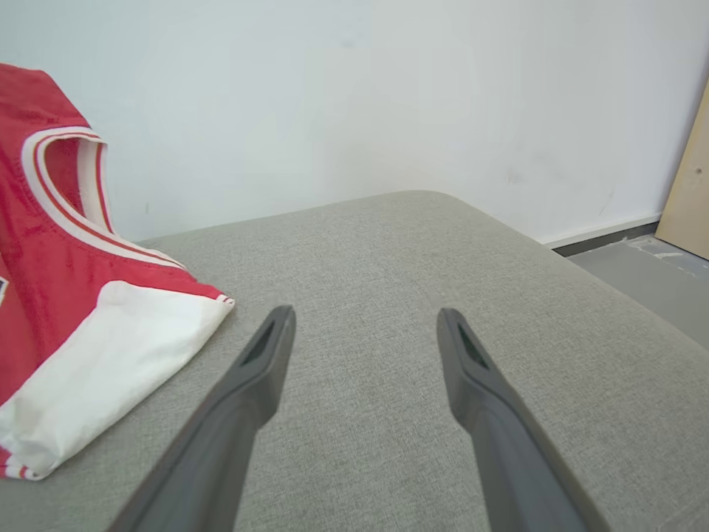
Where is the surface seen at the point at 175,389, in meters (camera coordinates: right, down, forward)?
(-0.112, 0.077, 0.231)

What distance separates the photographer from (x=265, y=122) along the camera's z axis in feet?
1.997

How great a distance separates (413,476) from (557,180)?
0.865 meters

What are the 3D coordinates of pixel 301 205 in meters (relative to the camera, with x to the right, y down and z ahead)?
(-0.102, -0.114, 0.696)

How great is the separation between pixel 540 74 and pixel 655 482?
755 mm

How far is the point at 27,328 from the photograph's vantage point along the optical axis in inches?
9.20

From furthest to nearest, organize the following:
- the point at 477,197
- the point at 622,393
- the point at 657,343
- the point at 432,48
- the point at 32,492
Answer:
the point at 477,197 > the point at 432,48 > the point at 657,343 > the point at 622,393 > the point at 32,492

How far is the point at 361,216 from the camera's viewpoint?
0.455 metres

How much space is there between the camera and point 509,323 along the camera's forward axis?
0.881 feet

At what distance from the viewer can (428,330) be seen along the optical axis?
26.5 centimetres

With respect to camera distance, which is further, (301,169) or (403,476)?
(301,169)

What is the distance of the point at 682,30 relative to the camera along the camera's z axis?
75.3 centimetres

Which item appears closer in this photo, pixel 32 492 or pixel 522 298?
pixel 32 492

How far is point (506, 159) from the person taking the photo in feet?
2.564

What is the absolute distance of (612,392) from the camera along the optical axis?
0.220m

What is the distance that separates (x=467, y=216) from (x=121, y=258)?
0.366 meters

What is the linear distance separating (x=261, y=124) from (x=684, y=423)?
2.063 feet

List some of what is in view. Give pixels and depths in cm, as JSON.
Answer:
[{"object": "grey fabric cushion", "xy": [372, 457], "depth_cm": 19.6}]
